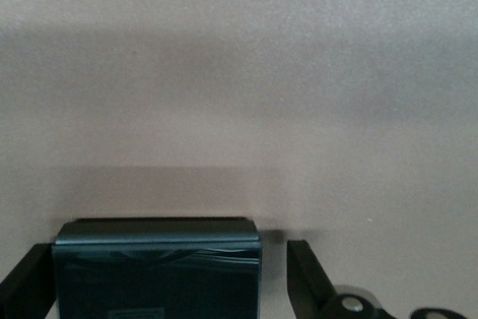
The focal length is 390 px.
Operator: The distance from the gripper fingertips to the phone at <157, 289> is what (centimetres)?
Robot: 3 cm
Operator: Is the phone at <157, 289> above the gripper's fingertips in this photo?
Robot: no
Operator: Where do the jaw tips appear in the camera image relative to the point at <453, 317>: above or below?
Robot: above
